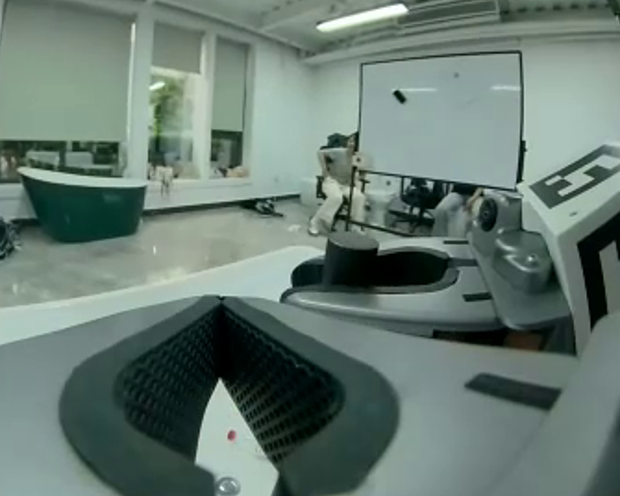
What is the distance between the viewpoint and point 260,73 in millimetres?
3653

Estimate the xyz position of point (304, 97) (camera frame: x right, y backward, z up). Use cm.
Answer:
(2.0, -457.5, 263.6)

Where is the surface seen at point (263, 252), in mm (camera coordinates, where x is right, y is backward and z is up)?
(-435, -2746, -52)

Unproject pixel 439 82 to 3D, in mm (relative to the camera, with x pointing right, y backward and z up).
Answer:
(992, -1789, 1083)

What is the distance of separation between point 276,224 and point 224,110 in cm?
182.8

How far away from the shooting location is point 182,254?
93.49 inches

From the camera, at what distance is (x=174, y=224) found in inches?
117.56

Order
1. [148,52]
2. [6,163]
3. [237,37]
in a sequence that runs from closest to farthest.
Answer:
[6,163] → [148,52] → [237,37]

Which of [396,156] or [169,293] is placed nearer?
[169,293]

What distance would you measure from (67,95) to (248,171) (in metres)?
2.800

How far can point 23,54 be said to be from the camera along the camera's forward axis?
1327 mm

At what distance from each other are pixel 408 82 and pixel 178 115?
276.2cm

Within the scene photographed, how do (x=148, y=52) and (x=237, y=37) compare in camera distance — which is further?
(x=237, y=37)

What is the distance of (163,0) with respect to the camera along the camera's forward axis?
2016 millimetres

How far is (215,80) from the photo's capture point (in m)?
3.235

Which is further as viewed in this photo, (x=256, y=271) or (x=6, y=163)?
(x=6, y=163)

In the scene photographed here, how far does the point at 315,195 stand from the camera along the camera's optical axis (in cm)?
451.6

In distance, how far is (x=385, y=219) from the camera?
12.889 ft

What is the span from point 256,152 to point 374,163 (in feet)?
8.005

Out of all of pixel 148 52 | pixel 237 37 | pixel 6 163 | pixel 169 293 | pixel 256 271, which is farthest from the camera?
pixel 237 37

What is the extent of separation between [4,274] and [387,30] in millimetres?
5135

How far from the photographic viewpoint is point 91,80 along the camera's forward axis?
2026 millimetres

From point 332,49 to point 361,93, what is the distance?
269.9 centimetres
